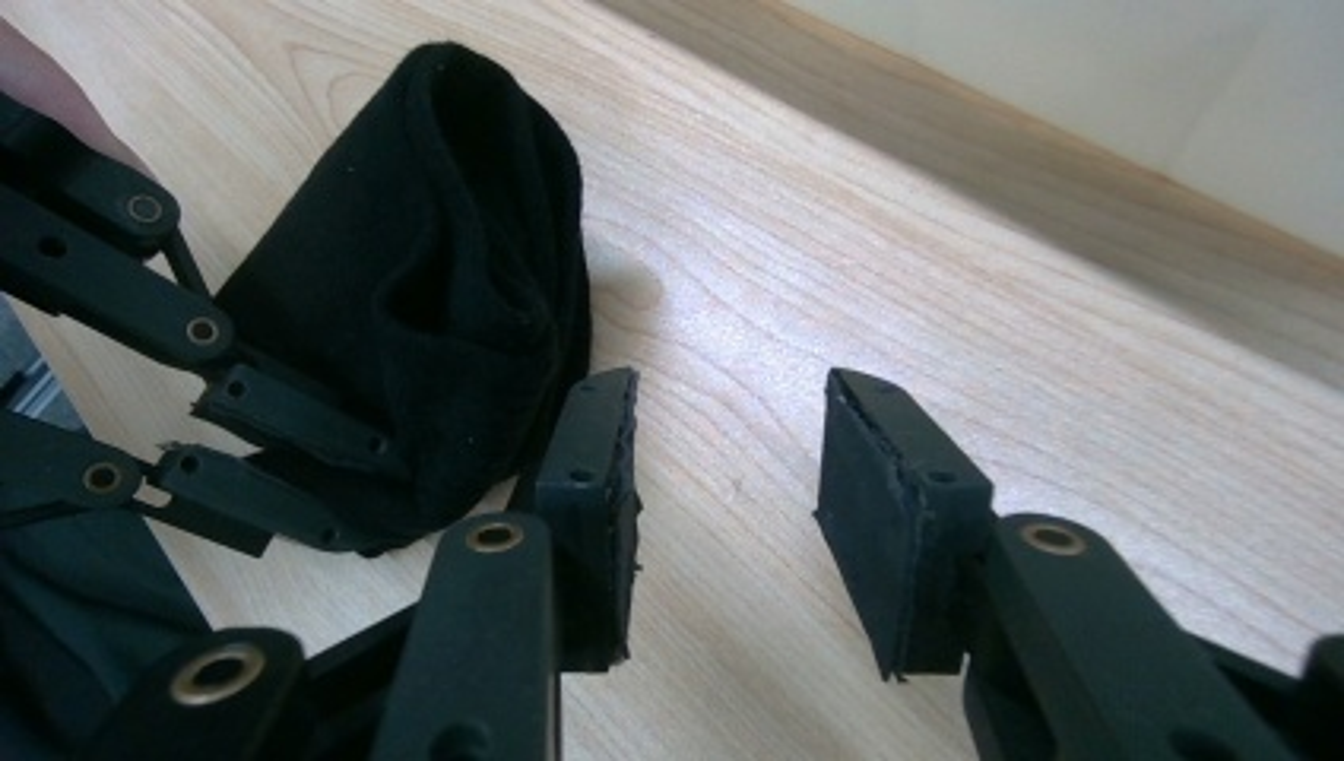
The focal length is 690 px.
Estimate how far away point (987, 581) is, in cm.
6.6
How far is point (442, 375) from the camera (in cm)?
12.6
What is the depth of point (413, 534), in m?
0.14
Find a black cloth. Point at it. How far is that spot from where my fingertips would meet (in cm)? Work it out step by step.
Where the fingertips would meet: pixel (725, 420), depth ≈ 11.2 cm
Black cloth: pixel (407, 290), depth ≈ 12.4 cm
Ahead = object depth - fingertip depth = 12.4 - 11.2 = 1.2 cm
Right of the fingertips ≈ -5.6 cm
Down from the fingertips ≈ -2.3 cm
Distance = sqrt(ahead^2 + right^2 + down^2) = sqrt(1.2^2 + (-5.6)^2 + (-2.3)^2) = 6.2 cm
